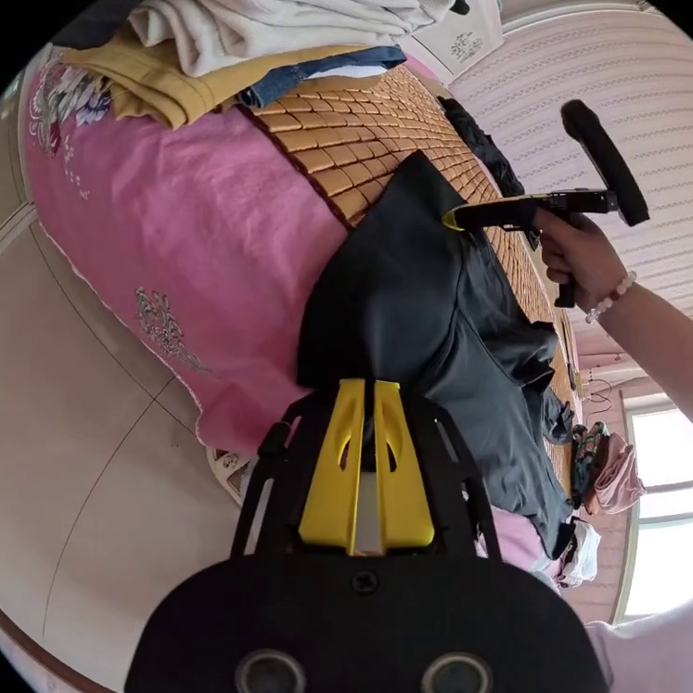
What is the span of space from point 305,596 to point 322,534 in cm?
1.9

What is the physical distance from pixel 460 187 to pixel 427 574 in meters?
0.742

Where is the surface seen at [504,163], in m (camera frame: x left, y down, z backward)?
(-0.702, -0.893, -0.931)

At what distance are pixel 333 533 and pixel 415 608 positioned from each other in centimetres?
2.8

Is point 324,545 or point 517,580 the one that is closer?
point 517,580

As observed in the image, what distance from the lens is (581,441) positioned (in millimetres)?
914

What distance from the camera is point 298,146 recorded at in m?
0.184

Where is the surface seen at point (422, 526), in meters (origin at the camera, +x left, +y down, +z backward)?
(-0.019, 0.047, -0.056)

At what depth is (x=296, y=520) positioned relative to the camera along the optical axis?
6.0cm

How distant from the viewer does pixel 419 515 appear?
0.060m

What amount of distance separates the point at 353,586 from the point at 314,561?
10 millimetres

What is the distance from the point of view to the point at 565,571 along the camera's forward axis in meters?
0.604

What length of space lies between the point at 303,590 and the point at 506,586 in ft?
0.145

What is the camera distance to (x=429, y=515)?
59mm

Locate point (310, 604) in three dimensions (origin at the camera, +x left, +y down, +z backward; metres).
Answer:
(0.009, 0.051, -0.036)

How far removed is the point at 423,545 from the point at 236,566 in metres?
0.047

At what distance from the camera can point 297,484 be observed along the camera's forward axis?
70 millimetres

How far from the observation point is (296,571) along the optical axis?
0.043m

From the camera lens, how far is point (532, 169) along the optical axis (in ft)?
4.907
